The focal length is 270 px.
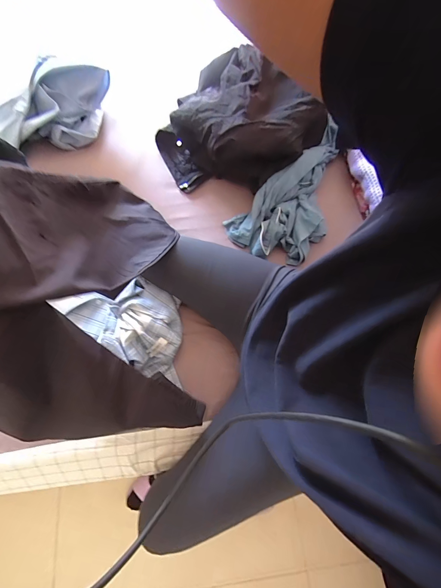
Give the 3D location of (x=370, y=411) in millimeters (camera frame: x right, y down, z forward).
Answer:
(113, 89, 203)

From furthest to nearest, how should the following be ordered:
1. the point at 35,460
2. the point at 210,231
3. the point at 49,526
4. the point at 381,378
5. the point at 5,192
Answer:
the point at 49,526
the point at 210,231
the point at 35,460
the point at 5,192
the point at 381,378

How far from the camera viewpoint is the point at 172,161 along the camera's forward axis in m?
0.83

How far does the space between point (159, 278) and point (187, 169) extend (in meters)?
0.41

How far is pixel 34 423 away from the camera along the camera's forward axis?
0.38 m

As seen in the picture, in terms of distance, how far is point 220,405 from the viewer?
625mm

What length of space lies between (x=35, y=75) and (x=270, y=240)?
2.627ft

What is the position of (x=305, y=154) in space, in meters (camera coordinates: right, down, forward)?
(0.223, -0.365, 0.710)

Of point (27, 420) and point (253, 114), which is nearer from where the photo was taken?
point (27, 420)

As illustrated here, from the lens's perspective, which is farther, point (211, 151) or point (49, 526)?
point (49, 526)

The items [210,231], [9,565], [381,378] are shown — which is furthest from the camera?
[9,565]

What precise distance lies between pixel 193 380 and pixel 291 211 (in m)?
0.49

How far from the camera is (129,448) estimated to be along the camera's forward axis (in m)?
0.59

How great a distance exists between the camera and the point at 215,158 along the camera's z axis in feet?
2.29

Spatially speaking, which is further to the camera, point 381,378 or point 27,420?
point 27,420

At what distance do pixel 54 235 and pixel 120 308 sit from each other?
24.1cm

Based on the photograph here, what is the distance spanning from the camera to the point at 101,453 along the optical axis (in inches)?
22.84

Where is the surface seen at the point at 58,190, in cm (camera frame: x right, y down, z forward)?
(-25.2, -16.1, 42.1)

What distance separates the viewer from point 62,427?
1.326 feet

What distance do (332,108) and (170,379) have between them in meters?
0.56

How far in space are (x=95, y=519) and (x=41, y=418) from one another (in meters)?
1.05

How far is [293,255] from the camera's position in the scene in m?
0.70

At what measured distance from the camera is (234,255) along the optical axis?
2.083 ft
